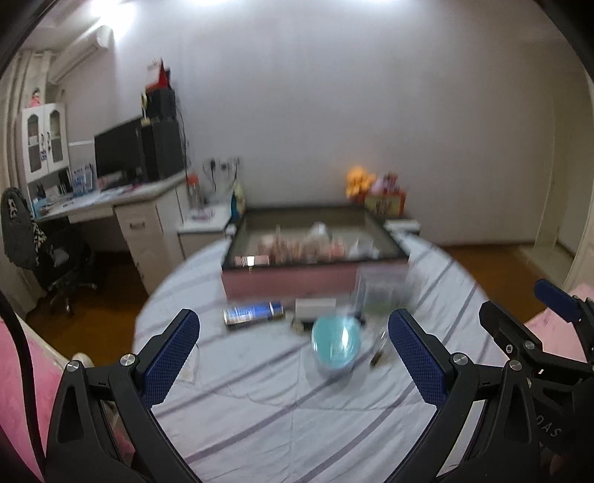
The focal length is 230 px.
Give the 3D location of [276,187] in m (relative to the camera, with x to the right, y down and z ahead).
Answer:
(-0.097, -0.373, 1.455)

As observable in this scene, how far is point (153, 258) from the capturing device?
1110 mm

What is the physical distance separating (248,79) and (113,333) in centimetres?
174.6

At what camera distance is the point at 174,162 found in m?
1.189

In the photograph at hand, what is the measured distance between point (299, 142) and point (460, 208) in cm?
139.9

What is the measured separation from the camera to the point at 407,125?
1.232 m

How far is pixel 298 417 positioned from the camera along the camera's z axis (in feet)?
0.534

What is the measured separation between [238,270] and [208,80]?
142.0 centimetres

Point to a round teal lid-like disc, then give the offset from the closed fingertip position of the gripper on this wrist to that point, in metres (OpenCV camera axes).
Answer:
[336, 340], offset (0.045, 0.060, 0.080)

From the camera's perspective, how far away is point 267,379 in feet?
0.663

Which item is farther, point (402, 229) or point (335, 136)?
point (335, 136)

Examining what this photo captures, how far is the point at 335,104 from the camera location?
1.199m

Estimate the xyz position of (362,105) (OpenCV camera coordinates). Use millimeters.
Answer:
(441, -873, 1192)

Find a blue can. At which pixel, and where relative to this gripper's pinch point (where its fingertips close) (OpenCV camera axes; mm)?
(254, 314), offset (-45, 52, 142)

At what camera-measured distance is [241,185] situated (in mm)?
1441

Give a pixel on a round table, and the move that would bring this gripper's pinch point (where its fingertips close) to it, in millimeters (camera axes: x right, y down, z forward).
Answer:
[260,409], offset (-29, 117, 40)

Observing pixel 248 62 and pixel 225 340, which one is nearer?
pixel 225 340

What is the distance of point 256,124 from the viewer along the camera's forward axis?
1261mm

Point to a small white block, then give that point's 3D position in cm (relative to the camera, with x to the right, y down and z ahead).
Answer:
[316, 308], at (2.8, 7.3, 25.5)

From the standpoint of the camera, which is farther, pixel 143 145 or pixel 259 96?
pixel 259 96

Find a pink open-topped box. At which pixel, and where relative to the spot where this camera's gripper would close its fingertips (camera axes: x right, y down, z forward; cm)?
[290,284], offset (-0.2, 2.0, 18.0)

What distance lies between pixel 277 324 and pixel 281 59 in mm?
1461
